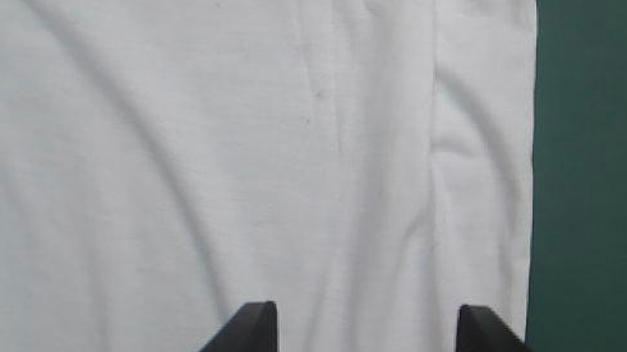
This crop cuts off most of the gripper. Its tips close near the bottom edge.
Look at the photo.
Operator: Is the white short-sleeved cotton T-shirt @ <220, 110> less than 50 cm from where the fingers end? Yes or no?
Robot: Yes
